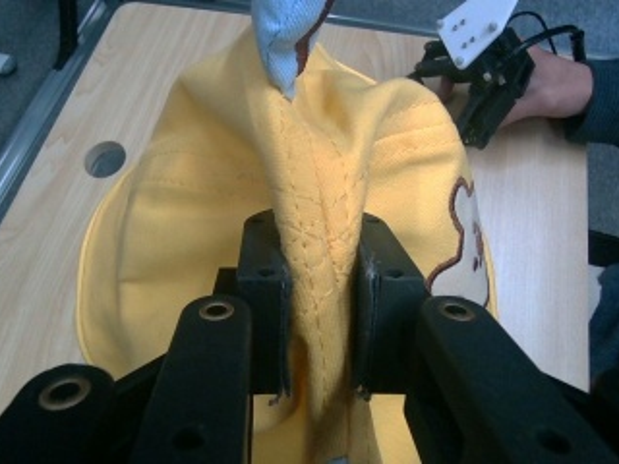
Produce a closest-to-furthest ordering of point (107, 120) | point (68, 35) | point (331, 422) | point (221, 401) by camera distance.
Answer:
point (221, 401) → point (331, 422) → point (107, 120) → point (68, 35)

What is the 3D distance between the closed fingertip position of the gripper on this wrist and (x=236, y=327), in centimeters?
4.8

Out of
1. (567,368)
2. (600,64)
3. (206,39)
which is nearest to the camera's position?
(567,368)

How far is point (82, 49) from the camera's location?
139.0 cm

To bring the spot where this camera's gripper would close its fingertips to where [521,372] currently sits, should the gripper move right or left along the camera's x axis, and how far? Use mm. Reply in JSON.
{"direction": "right", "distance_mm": 29}

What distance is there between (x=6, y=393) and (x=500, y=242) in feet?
1.639

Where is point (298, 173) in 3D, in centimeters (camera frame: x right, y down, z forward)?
(-0.2, -1.2, 8.7)

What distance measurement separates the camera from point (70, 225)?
44.0cm

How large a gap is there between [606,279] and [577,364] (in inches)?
4.69

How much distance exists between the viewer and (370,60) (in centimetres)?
52.3

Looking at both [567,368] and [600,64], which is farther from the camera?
[600,64]

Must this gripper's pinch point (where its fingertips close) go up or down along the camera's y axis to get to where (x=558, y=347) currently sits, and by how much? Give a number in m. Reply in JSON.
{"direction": "down", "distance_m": 0.101}

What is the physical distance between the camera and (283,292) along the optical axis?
0.260 feet

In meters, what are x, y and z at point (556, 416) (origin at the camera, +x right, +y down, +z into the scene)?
(0.030, 0.022, 0.053)

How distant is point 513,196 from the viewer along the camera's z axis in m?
0.451

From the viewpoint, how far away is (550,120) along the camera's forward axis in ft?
1.598

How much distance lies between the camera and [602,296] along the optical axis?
444 mm

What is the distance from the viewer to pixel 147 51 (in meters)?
0.539

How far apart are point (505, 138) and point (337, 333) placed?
1.507ft

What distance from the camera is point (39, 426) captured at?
4.9 centimetres

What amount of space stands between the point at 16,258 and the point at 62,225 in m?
0.059

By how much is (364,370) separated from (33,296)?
1.450 feet

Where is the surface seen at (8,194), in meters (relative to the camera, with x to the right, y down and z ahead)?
(-0.895, -0.113, 1.169)

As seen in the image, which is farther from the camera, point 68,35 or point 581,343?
point 68,35

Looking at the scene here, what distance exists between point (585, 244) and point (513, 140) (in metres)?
0.130

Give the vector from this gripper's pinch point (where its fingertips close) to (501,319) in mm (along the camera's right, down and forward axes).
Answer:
(176, 79, 290)

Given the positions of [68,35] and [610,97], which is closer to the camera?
[610,97]
